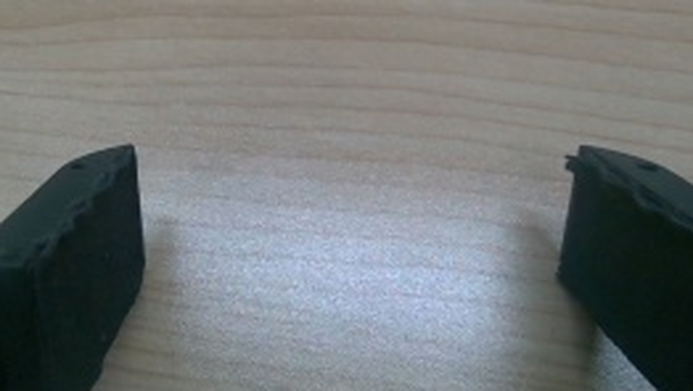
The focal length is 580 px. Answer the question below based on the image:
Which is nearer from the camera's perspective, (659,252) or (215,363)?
(659,252)

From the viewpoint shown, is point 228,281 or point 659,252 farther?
point 228,281

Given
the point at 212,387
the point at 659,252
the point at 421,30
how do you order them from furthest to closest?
the point at 421,30
the point at 212,387
the point at 659,252

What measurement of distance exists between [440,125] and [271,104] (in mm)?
36

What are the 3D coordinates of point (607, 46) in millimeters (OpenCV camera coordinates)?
(59, -34, 133)

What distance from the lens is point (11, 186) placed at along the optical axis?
0.109m

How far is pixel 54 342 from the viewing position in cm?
6.3

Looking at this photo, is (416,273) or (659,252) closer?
(659,252)

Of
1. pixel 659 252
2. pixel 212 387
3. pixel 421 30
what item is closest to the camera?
pixel 659 252

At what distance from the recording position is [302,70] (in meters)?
0.125

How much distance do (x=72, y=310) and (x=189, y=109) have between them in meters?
0.061

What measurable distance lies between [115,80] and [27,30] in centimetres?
2.7

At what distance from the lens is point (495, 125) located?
0.122 metres

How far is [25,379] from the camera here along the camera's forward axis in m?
0.062

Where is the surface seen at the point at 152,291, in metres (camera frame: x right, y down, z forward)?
(-0.035, 0.017, 0.102)

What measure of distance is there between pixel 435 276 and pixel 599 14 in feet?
0.254

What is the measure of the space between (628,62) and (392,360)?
85 mm

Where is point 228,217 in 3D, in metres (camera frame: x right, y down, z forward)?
(-0.023, 0.004, 0.109)

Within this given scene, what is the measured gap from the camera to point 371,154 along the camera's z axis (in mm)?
117

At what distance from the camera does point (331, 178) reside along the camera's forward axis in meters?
0.114

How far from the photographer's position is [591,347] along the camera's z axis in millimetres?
104

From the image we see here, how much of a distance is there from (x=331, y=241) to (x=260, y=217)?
0.014 meters

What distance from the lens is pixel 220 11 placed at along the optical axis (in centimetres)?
13.0
